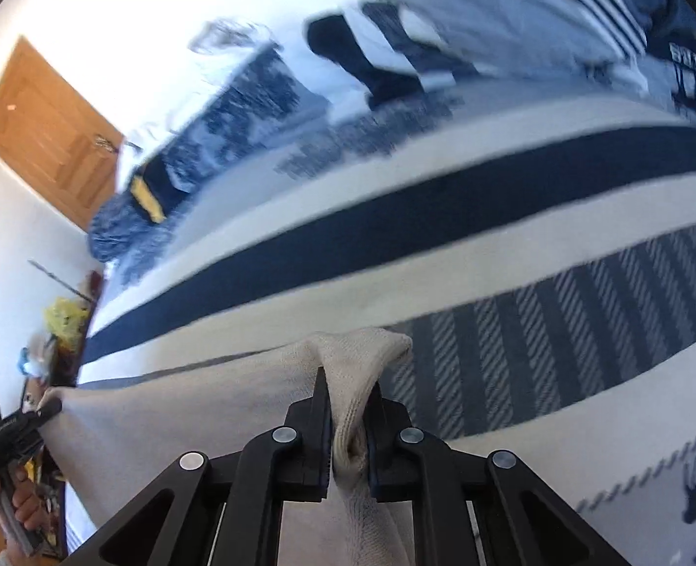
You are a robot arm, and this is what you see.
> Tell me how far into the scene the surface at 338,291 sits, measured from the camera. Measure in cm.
28 cm.
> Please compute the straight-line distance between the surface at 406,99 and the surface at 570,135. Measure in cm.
27 cm.
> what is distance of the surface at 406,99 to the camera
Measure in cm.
43 cm.
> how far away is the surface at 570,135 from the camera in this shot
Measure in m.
0.24 m.
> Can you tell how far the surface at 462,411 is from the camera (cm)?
18 cm.
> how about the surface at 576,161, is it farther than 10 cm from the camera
Yes.
